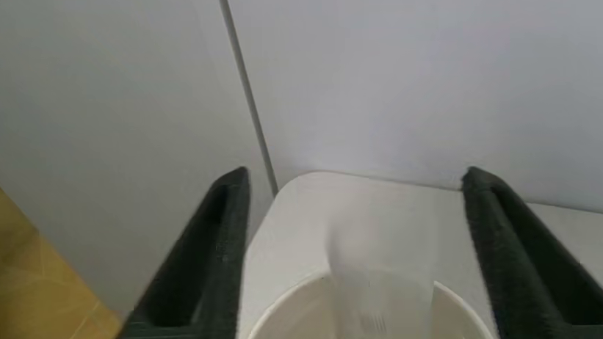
[INFO] the surface at column 43, row 281-the surface at column 244, row 150 closer to camera: the surface at column 244, row 150
[INFO] the surface at column 270, row 76 rearward offset from the surface at column 560, row 97: 0.065 metres
[INFO] the surface at column 253, row 41 distance from lens: 0.292 metres
[INFO] the surface at column 270, row 76 to the surface at column 244, row 150 straight line: 0.084 metres
